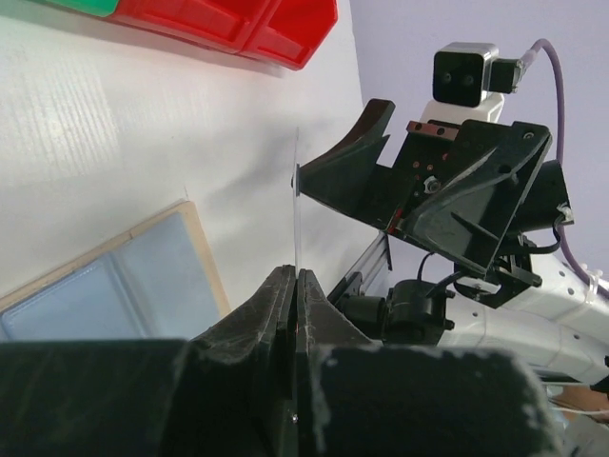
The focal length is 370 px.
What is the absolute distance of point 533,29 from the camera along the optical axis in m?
0.60

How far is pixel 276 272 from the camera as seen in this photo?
0.13 m

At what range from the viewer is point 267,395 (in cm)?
6.7

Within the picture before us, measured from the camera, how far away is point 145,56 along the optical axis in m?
0.25

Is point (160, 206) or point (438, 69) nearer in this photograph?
point (160, 206)

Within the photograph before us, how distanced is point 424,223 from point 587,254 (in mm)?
637

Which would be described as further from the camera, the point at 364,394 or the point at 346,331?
the point at 346,331

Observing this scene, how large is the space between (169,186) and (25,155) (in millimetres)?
96

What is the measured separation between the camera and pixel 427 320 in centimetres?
46.3

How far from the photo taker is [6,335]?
173 mm

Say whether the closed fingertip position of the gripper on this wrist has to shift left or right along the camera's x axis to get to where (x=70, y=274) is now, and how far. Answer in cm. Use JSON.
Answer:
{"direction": "left", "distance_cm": 12.6}

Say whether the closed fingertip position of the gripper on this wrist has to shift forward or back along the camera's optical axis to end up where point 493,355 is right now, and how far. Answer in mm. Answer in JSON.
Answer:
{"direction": "back", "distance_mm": 116}

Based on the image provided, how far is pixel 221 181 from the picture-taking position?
0.32 metres

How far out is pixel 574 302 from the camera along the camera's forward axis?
364mm

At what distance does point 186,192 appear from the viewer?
0.29 meters

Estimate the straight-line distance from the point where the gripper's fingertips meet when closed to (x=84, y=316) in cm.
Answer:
13.7

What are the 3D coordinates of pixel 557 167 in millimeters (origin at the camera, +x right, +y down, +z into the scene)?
(201, -52, 297)

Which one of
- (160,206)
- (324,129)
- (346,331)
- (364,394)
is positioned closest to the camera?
(364,394)

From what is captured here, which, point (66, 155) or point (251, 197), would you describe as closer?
point (66, 155)

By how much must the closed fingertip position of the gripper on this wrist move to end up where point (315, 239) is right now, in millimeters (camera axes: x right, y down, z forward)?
(14, -7, 345)

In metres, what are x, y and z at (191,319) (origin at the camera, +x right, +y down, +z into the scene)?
(-0.088, 0.066, 0.281)

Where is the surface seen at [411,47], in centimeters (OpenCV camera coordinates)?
(18.8, -33.9, 67.7)

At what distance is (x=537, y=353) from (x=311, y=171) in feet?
1.25

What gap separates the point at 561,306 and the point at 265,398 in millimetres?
406

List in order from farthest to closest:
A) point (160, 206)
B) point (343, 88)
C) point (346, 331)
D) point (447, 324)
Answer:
point (343, 88)
point (447, 324)
point (160, 206)
point (346, 331)

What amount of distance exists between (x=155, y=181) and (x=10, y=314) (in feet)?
0.39

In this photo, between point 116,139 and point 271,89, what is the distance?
217 mm
